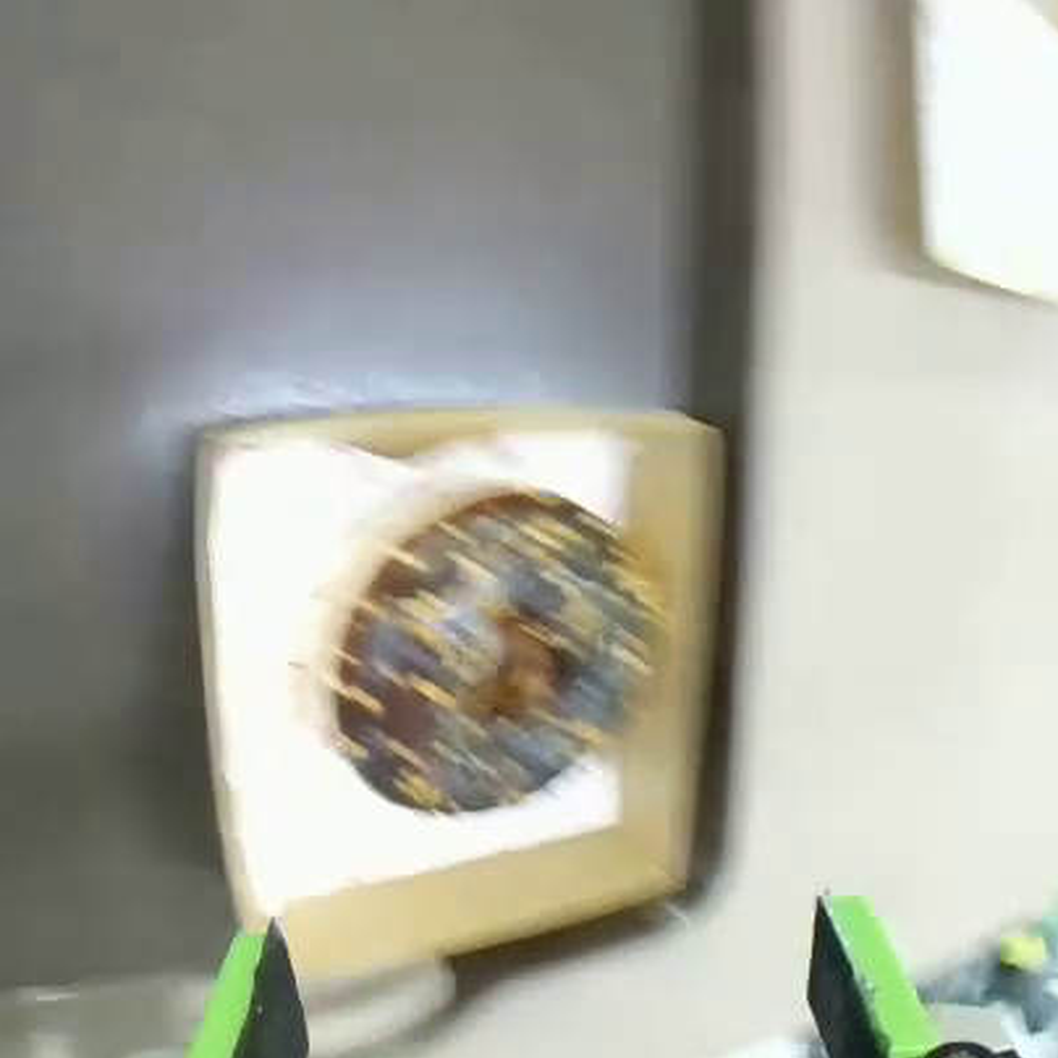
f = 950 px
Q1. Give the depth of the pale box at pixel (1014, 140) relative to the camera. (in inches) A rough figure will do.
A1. 13 inches

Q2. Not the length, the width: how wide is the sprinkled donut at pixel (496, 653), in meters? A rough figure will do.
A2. 0.09 meters

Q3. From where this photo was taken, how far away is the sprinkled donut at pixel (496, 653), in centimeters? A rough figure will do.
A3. 24 centimeters

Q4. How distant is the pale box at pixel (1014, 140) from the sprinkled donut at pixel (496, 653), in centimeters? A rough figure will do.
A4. 31 centimeters

